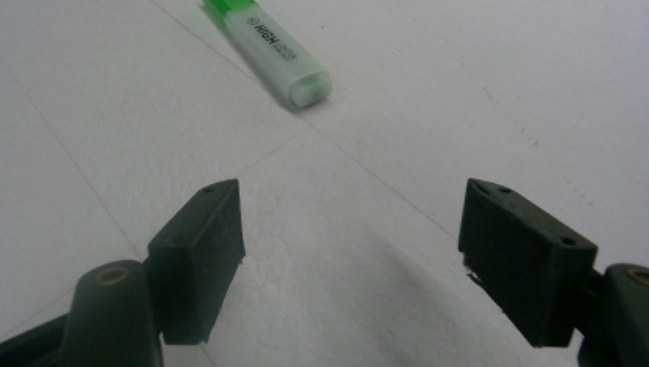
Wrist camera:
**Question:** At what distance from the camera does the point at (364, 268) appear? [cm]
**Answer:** about 13.1 cm

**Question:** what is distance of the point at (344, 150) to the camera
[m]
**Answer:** about 0.161 m

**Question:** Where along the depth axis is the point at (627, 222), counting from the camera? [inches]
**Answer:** about 5.8 in

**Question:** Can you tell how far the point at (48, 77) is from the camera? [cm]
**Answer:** about 18.2 cm

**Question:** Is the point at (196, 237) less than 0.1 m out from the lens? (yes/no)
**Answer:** yes

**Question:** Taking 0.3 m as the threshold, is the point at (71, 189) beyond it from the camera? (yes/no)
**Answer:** no

